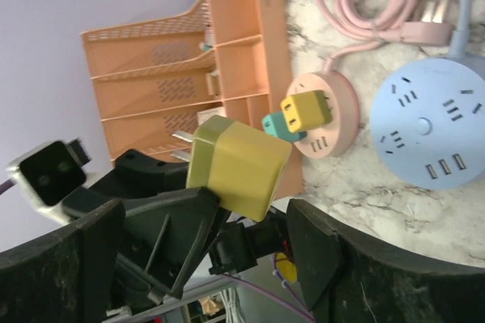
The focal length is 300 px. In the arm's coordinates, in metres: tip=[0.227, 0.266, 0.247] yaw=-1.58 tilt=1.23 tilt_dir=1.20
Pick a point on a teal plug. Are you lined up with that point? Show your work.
Teal plug: at (273, 121)
Going straight down, the gripper lands at: (210, 204)
Gap right in the image ≈ -0.195 m, after correcting for the viewing angle (in raw pixels, the point is right of the landing spot)
Gap up in the image ≈ -0.052 m, after correcting for the viewing angle (in raw pixels, the point is above the landing spot)
Image right, in the arm's axes = (cos(yaw), sin(yaw)) = (cos(-1.58), sin(-1.58)) = (-0.009, -1.000)
Image up, in the arm's axes = (-sin(yaw), cos(yaw)) = (1.000, -0.009)
Move = gap right · image right + gap up · image up = -0.195 · (-0.009, -1.000) + (-0.052) · (1.000, -0.009) = (-0.050, 0.195) m
Goal = tip + move = (0.227, 0.266) + (-0.050, 0.195) = (0.177, 0.461) m
Length of the move = √((-0.050)² + 0.195²) = 0.201 m
Lined up (within 0.02 m)? 0.201 ≥ 0.02, so no
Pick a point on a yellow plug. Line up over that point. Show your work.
Yellow plug: at (304, 106)
Going straight down, the gripper lands at: (210, 204)
Gap right in the image ≈ -0.151 m, after correcting for the viewing angle (in raw pixels, the point is right of the landing spot)
Gap up in the image ≈ -0.020 m, after correcting for the viewing angle (in raw pixels, the point is above the landing spot)
Image right, in the arm's axes = (cos(yaw), sin(yaw)) = (cos(-1.58), sin(-1.58)) = (-0.009, -1.000)
Image up, in the arm's axes = (-sin(yaw), cos(yaw)) = (1.000, -0.009)
Move = gap right · image right + gap up · image up = -0.151 · (-0.009, -1.000) + (-0.020) · (1.000, -0.009) = (-0.019, 0.151) m
Goal = tip + move = (0.227, 0.266) + (-0.019, 0.151) = (0.208, 0.417) m
Length of the move = √((-0.019)² + 0.151²) = 0.152 m
Lined up before moving (within 0.02 m)? 0.152 ≥ 0.02, so no
